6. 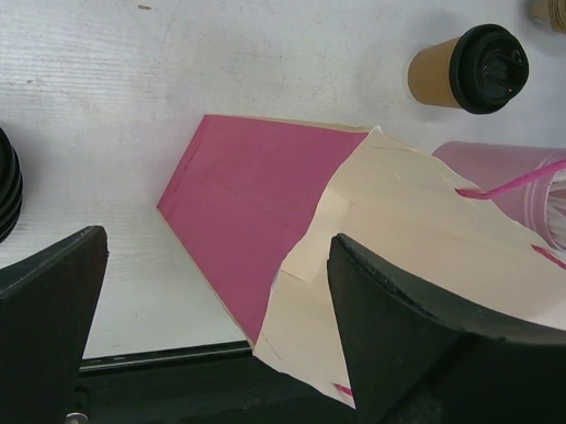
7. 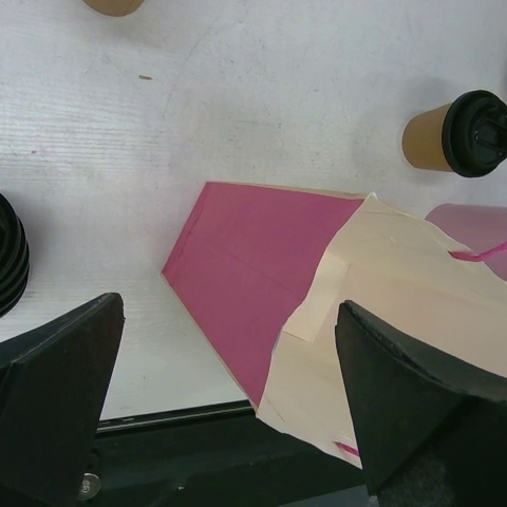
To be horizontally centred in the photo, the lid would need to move left.
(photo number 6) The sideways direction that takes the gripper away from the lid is left.
